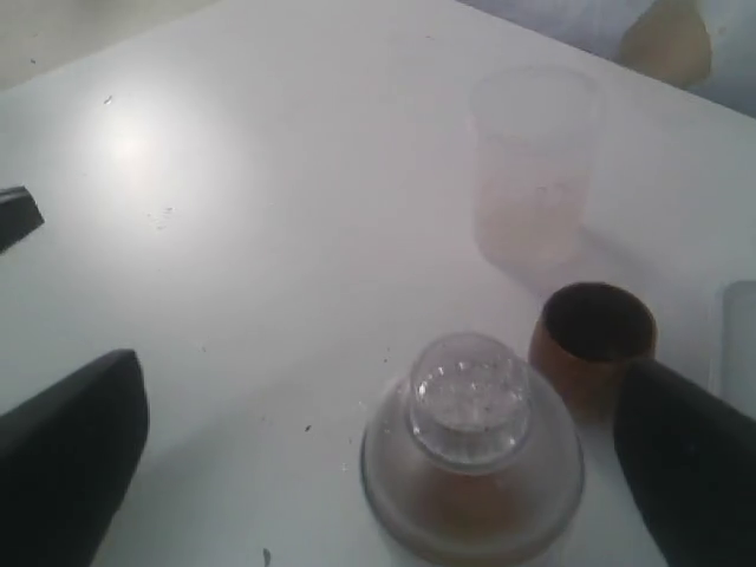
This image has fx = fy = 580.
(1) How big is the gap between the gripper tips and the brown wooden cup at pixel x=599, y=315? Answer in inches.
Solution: Close to 11.8 inches.
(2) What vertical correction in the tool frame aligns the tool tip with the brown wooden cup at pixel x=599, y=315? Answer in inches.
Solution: It's 3.8 inches down in the gripper's frame.
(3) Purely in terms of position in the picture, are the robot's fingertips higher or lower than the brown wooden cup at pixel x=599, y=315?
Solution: The robot's fingertips are lower in the picture.
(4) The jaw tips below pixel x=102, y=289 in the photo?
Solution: Yes.
